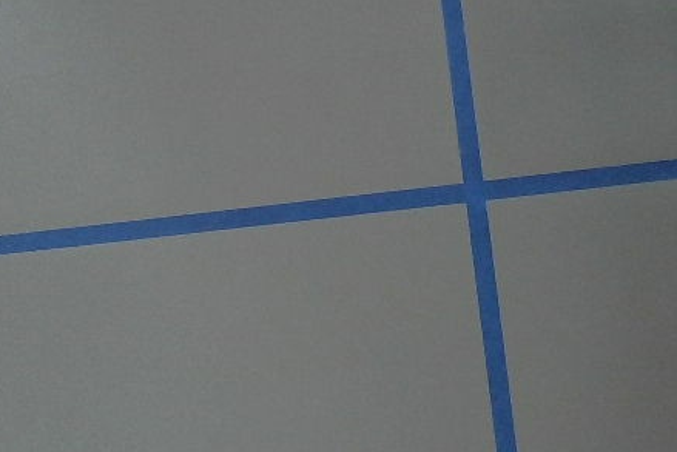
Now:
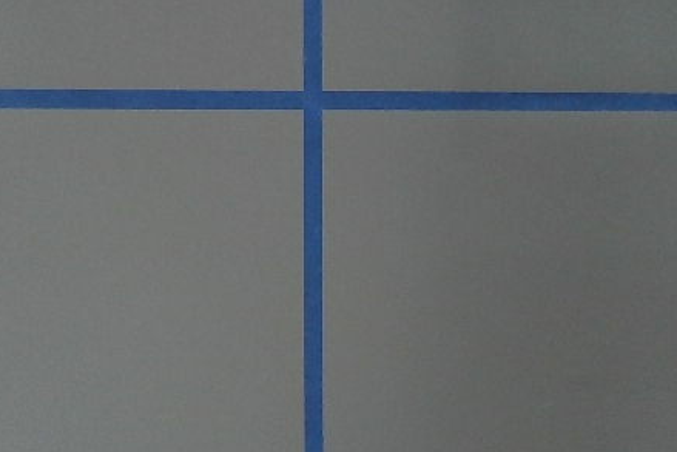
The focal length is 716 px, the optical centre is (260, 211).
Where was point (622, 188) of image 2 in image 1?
out of view
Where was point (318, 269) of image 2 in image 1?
[503, 368]
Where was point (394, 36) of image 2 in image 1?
[552, 115]
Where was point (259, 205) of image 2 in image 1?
[432, 307]
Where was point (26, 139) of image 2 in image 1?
[191, 264]
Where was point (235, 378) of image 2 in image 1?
out of view
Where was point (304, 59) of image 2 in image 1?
[460, 151]
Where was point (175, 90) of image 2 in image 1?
[331, 199]
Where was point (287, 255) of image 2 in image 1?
[468, 357]
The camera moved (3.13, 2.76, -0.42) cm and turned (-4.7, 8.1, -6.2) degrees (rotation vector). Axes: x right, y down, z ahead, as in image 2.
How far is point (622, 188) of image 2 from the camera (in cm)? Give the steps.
Match in image 1: out of view, so can't triangulate
Estimated depth ≈ 38.9 cm
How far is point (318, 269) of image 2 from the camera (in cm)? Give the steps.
Match in image 1: (503, 368)
Lens distortion: small
Without the rotation = (503, 368) rotated by (4.7, -8.1, 6.2) degrees = (378, 322)
Disparity in x = 378 − 318 = 60 px
Pixels from centre = 378 − 260 = 118 px
Depth = (focal length × move right − pixels from centre × move ahead) / disparity = (716 × 3.13 − 118 × (-0.42)) / 60 = (2241.08 − (-49.56)) / 60 = 2290.64 / 60 = 38.2 cm
